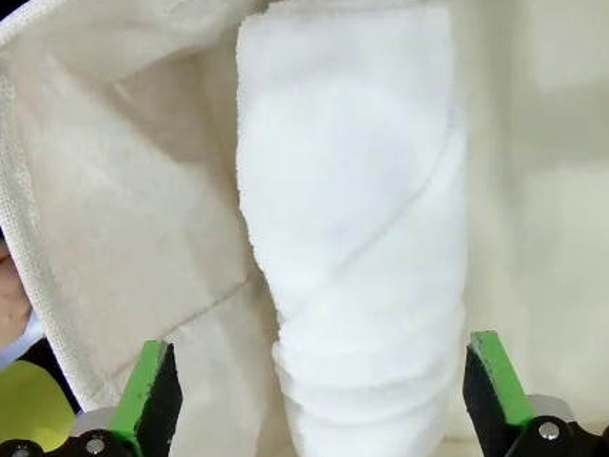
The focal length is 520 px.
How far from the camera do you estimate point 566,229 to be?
22.0cm

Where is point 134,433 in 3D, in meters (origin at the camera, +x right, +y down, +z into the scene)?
(-0.036, 0.044, 0.100)

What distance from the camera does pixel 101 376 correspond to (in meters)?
0.183

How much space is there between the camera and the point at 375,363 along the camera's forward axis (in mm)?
186

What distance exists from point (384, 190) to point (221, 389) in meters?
0.132

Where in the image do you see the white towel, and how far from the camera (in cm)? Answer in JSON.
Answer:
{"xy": [351, 227], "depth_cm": 16.7}

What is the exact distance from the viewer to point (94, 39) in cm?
15.1

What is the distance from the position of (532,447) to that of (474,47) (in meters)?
0.168

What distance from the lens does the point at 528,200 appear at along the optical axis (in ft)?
0.728

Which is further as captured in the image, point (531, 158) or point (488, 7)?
point (531, 158)

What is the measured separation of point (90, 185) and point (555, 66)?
19.4 cm

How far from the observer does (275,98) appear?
0.519 feet

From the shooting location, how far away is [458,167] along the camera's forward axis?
0.168 metres

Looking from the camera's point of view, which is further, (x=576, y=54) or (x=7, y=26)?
(x=576, y=54)

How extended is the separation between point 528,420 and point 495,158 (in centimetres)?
14.7

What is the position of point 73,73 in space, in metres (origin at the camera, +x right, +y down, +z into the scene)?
(-0.083, -0.055, 0.168)

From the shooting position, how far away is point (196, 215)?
0.227 metres

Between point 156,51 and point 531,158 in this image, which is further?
point 531,158
